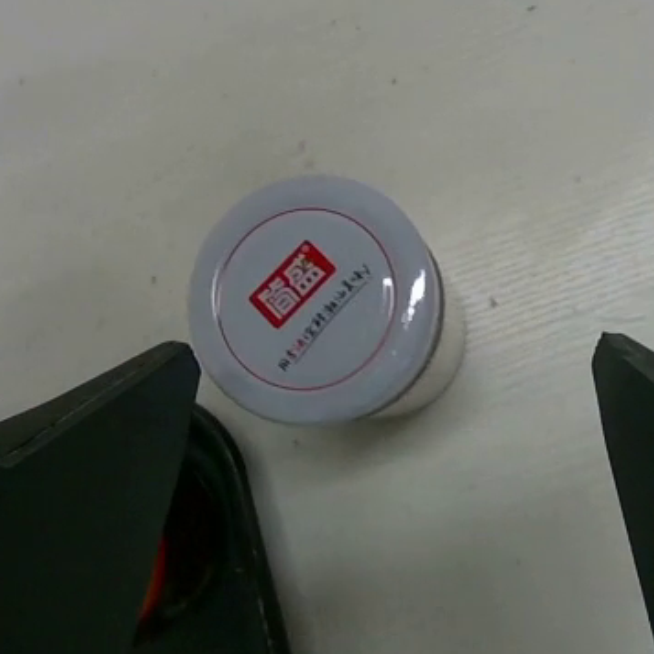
Before I pick it up, is the grey-lidded jar wider than 1.3 inches?
yes

